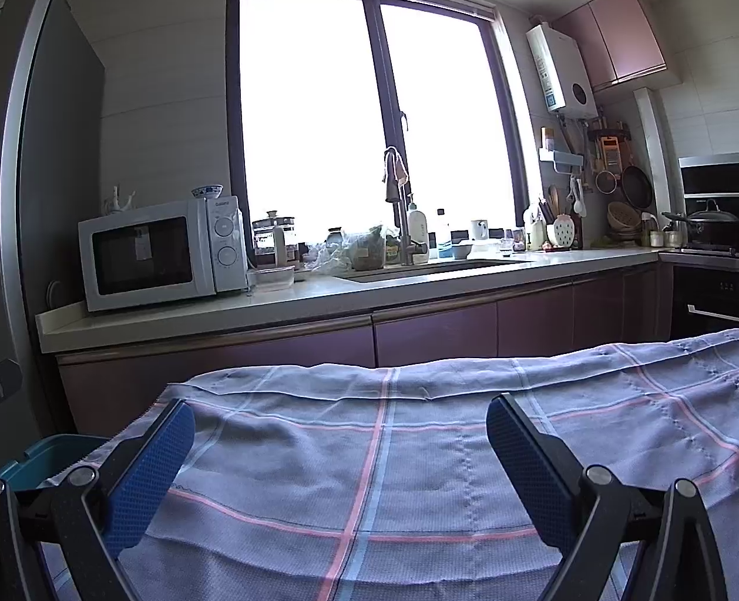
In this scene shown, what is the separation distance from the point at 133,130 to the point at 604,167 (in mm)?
2368

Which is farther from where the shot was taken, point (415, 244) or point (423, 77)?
point (423, 77)

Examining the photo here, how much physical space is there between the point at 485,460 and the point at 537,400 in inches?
4.98

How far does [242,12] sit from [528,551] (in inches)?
74.82

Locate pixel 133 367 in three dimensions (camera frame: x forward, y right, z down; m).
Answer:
(0.617, -0.483, 0.140)

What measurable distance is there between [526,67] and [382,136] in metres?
1.00

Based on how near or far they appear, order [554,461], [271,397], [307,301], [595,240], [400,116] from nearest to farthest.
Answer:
[554,461], [271,397], [307,301], [400,116], [595,240]

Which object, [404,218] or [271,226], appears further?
[404,218]

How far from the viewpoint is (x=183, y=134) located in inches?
42.67

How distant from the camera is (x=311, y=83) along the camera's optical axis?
1.34m

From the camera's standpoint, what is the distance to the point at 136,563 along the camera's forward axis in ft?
0.50

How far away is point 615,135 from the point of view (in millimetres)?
1615

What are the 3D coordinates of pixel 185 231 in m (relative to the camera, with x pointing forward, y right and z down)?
(0.795, -0.449, -0.172)

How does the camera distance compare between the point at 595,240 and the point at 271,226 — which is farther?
the point at 595,240

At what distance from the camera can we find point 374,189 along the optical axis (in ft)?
4.85

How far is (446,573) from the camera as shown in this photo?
6.40 inches

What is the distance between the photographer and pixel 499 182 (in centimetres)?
173.4

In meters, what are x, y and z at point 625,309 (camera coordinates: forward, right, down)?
(1.168, 1.018, 0.032)

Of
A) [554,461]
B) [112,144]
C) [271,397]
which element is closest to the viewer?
[554,461]

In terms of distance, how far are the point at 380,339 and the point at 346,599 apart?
65.0cm

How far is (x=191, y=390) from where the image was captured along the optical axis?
0.42m

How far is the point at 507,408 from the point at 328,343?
26.26 inches

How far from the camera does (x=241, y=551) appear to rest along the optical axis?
181 mm
